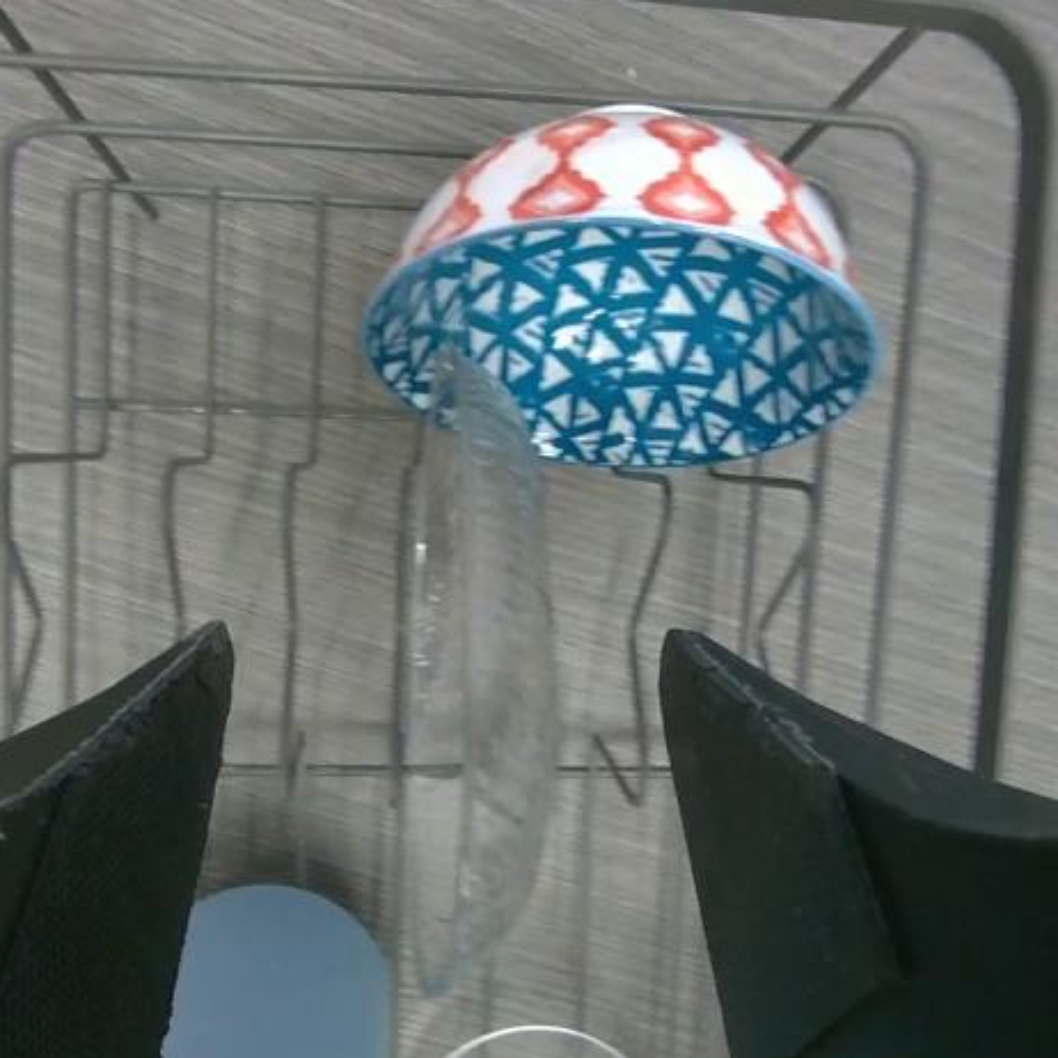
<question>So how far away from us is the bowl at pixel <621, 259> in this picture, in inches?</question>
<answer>9.6in</answer>
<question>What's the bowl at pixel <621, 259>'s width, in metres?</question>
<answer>0.093m</answer>
